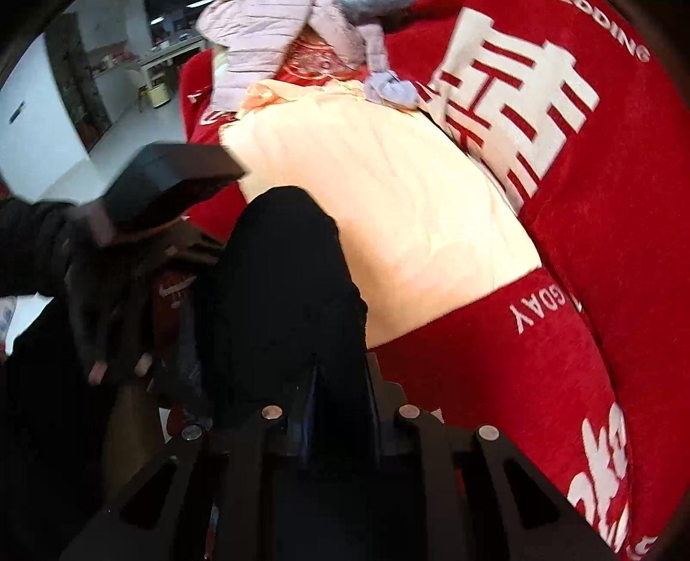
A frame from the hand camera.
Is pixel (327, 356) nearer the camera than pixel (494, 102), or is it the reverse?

Pixel (327, 356) is closest.

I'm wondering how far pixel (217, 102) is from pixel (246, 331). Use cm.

Best guess: 55.8 cm.

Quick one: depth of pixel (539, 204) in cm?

28.6 cm from the camera.

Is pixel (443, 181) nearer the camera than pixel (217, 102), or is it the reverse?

Pixel (443, 181) is nearer the lens.

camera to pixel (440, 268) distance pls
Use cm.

26.0 cm or so.

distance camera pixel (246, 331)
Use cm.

The camera is 14.1 cm from pixel (246, 331).

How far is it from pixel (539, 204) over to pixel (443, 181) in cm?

Approximately 15.0 cm.

